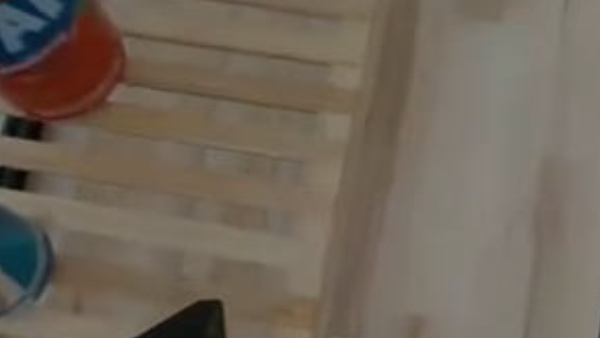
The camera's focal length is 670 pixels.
(1) What's the depth of the point at (x=304, y=132) in this frame?
Solution: The point at (x=304, y=132) sits 13.3 inches from the camera.
(2) What's the depth of the point at (x=170, y=167) in this frame?
Solution: The point at (x=170, y=167) sits 13.4 inches from the camera.
(3) What's the depth of the point at (x=248, y=130) in this frame?
Solution: The point at (x=248, y=130) sits 13.4 inches from the camera.
